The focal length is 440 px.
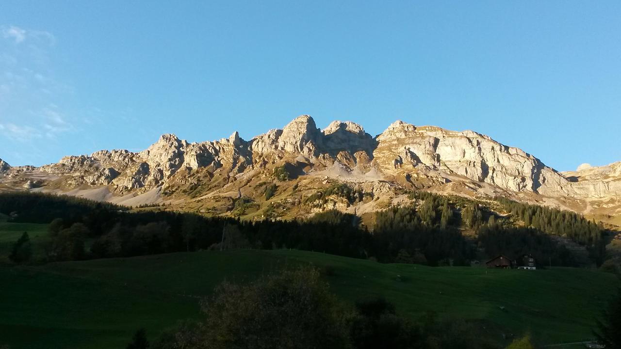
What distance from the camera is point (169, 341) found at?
4541 centimetres

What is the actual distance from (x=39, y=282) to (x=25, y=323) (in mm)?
21587

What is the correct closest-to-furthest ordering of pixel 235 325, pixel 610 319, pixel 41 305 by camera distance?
1. pixel 235 325
2. pixel 610 319
3. pixel 41 305

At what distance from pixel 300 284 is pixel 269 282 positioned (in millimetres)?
2251

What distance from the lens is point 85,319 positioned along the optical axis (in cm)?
6500

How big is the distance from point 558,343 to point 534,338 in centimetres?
408

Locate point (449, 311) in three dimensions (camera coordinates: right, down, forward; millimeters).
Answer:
(24360, 24104, 76562)

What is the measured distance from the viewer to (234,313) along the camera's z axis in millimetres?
29625

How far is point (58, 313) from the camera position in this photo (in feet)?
217

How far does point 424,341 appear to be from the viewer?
47281 millimetres

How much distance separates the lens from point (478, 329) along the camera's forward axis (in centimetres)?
6644

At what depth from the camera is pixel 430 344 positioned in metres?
46.5

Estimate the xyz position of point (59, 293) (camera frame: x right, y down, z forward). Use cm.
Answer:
(-4317, 2044, 7500)

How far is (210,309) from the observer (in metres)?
31.0

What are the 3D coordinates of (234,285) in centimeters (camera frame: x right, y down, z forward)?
(-570, 832, 3269)

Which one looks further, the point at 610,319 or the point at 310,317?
the point at 610,319

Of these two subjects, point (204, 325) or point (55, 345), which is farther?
point (55, 345)

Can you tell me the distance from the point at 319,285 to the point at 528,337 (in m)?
31.6

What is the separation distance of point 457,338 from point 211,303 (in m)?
30.6

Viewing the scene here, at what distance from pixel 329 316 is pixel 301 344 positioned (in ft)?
12.7

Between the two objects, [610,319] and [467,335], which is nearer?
[610,319]

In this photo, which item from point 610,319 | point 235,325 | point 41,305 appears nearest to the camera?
point 235,325

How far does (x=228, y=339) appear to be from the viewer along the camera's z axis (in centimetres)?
2912
